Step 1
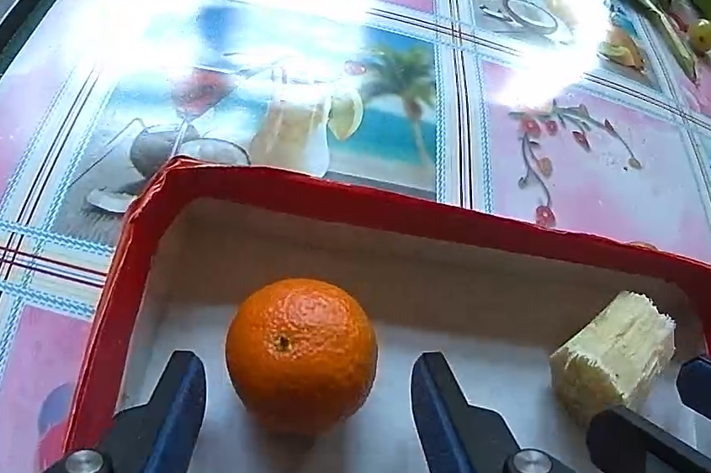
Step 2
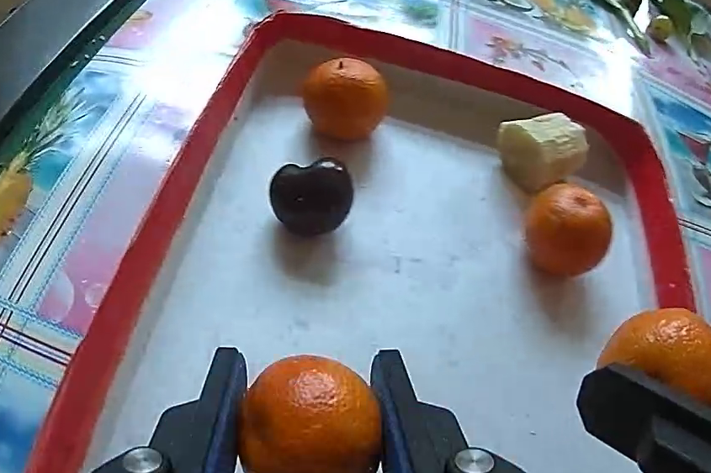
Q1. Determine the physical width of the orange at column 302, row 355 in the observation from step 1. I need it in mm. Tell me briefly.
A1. It's about 34 millimeters across.

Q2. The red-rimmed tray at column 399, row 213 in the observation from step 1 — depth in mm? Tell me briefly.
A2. The depth is 136 millimeters.

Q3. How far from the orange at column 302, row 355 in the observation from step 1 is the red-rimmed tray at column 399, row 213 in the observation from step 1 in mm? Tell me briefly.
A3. Best guess: 50 millimeters.

